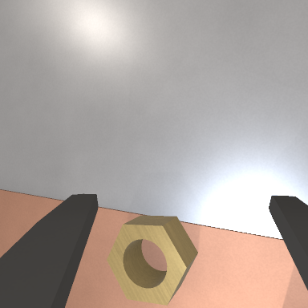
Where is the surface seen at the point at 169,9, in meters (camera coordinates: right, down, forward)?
(0.007, -0.067, 0.126)

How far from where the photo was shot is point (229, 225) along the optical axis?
0.117m

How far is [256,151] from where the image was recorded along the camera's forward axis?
0.365 ft

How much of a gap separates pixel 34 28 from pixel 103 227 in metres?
0.119

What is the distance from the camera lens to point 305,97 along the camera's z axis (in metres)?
0.103

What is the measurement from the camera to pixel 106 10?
0.462ft

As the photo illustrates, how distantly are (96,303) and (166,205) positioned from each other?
0.067 metres

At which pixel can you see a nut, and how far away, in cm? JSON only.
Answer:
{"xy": [137, 268], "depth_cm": 12.5}

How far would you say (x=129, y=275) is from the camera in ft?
0.387

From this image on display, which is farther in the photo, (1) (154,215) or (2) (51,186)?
(2) (51,186)

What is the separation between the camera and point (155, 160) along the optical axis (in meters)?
0.131

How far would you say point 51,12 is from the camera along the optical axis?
0.156 meters

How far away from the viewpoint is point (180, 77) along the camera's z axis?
0.125 metres

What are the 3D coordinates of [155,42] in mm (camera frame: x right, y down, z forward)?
(1, -53, 130)

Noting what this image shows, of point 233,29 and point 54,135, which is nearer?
point 233,29

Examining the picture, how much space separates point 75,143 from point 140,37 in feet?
0.211
